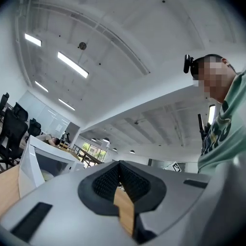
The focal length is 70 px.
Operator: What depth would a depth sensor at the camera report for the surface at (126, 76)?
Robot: ~2.36 m
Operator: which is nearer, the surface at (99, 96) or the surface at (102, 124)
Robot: the surface at (102, 124)
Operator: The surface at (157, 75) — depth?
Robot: ~1.57 m
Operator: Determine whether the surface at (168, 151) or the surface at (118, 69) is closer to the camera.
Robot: the surface at (118, 69)
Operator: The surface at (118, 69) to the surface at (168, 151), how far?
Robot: ~6.58 m
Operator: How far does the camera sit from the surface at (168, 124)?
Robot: ~3.69 m
